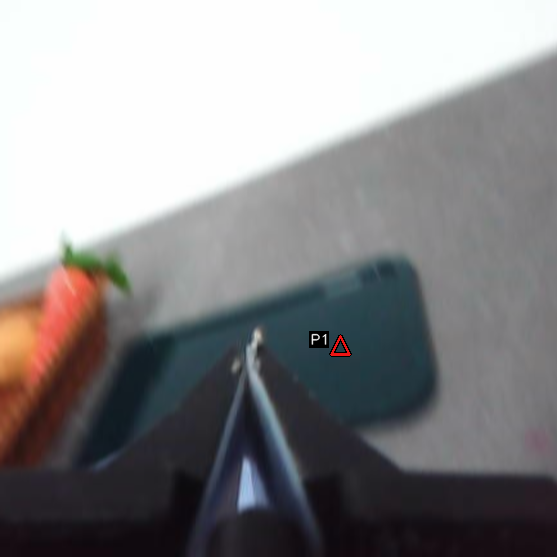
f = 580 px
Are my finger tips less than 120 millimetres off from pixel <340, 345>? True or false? false
